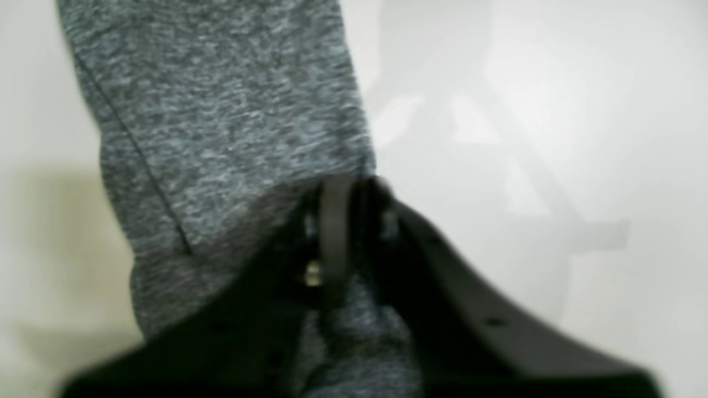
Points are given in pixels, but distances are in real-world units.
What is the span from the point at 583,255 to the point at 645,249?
3.0 centimetres

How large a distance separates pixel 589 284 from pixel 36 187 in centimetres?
24.7

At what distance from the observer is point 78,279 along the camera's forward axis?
0.434 ft

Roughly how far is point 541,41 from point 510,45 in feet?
0.043

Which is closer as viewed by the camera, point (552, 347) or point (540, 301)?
point (552, 347)

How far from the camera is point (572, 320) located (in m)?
0.146

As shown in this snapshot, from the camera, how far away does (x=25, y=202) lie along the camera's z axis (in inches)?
4.88

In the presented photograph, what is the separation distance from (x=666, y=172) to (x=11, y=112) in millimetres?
273

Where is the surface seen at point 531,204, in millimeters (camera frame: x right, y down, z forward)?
(78, 2, 133)

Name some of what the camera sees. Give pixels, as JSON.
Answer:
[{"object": "sleeve", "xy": [221, 110]}]

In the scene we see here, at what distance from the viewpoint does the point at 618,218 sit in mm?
136

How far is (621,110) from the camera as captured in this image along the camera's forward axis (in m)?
0.127

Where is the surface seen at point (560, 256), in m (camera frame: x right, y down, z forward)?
(0.095, 0.026, 0.139)

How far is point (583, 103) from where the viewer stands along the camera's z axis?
126mm

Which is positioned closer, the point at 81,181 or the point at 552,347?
the point at 552,347

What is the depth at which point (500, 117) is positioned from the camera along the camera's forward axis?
128mm

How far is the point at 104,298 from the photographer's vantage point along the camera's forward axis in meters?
0.135
